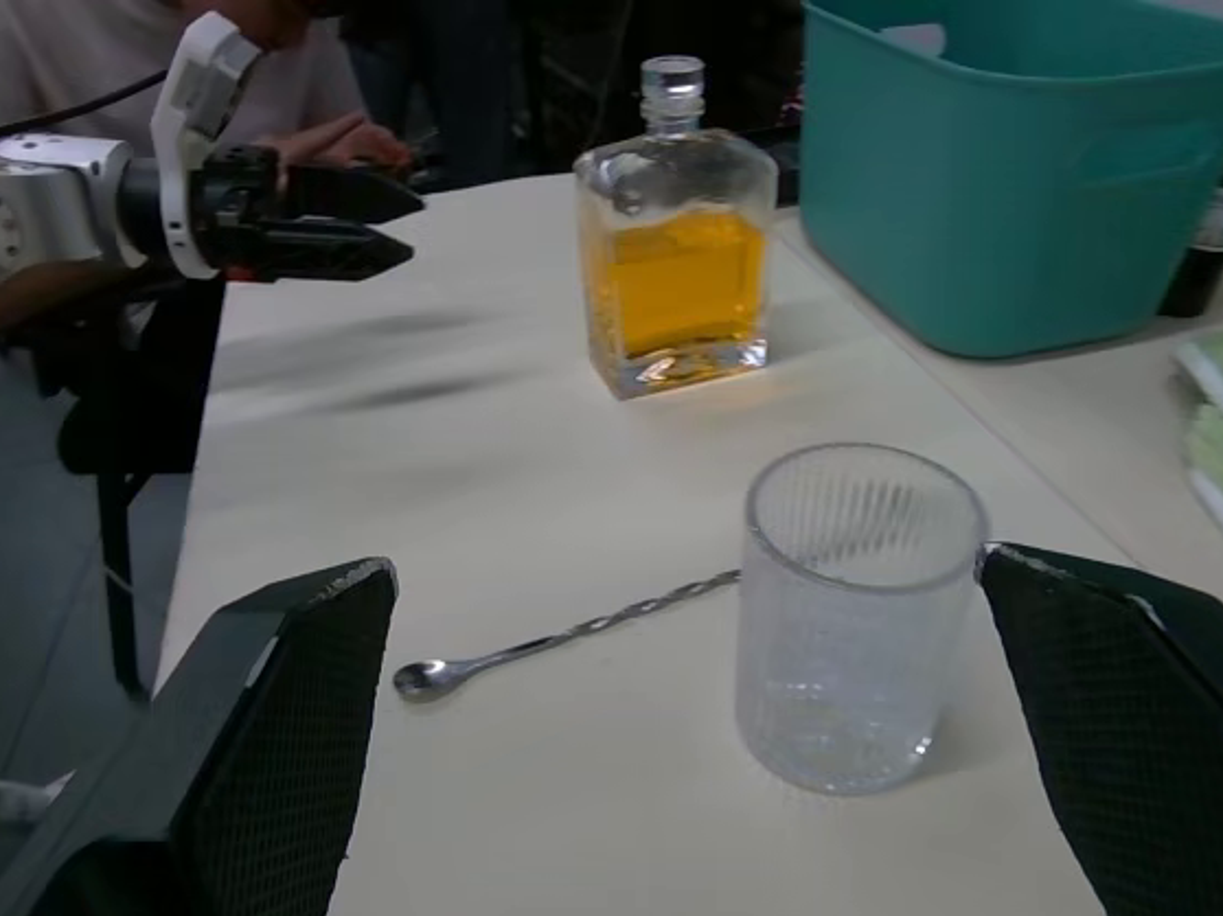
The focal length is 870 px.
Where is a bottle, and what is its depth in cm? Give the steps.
Pixel: (678, 198)
Edge pixels: (669, 57), (688, 383)
Size in pixels = √((688 − 669)² + (383 − 57)²) = 327 px
Real size ≈ 15.7 cm
Depth = focal length × real size ÷ size in pixels = 870 × 15.7 ÷ 327 = 41.8 cm
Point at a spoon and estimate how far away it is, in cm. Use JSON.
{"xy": [424, 680], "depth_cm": 31.4}
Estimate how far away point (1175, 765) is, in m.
0.069
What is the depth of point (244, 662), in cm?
6.7
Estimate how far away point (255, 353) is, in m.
0.515
